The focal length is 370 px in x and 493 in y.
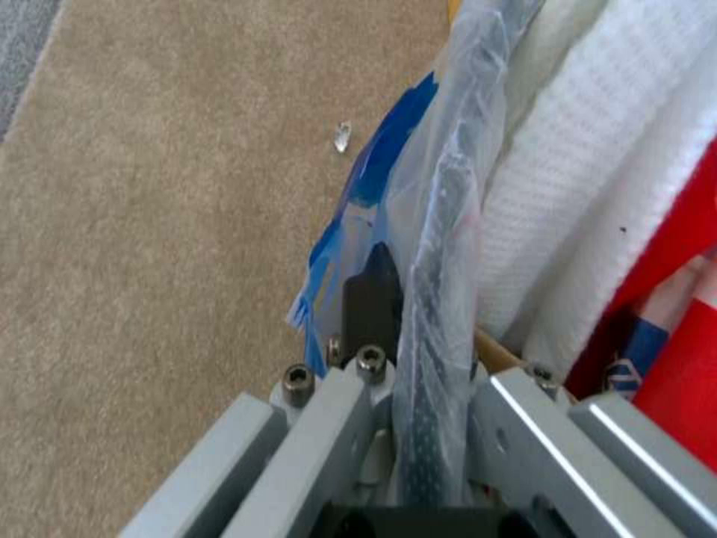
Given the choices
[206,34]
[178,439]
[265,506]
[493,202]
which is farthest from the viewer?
[206,34]

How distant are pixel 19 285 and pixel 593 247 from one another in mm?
499

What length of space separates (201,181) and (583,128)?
42.0cm

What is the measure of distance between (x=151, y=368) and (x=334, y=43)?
1.327ft

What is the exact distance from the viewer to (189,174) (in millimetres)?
439

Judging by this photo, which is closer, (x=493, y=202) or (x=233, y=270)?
(x=493, y=202)

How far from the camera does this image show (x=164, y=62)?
483mm

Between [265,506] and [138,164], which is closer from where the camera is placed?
[265,506]

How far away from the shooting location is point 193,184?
0.436 m

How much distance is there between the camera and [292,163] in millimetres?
463

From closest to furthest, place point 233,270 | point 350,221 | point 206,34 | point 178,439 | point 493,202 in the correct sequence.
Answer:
point 493,202 < point 350,221 < point 178,439 < point 233,270 < point 206,34

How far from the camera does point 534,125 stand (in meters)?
0.108

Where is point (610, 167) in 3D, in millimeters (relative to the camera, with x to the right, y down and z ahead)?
(81, -25, 116)

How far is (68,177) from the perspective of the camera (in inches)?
16.42

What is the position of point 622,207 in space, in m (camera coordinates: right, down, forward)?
(0.086, -0.016, 0.118)

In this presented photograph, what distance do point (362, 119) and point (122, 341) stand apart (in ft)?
1.146

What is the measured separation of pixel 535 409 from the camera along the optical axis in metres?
0.080

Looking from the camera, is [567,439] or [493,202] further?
[493,202]

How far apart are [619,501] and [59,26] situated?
26.14 inches

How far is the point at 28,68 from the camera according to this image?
45.4 cm

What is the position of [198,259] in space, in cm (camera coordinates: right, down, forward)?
(-17.9, -1.2, 40.9)

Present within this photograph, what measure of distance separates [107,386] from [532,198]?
0.400 m

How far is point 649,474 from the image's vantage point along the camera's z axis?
7.1 cm
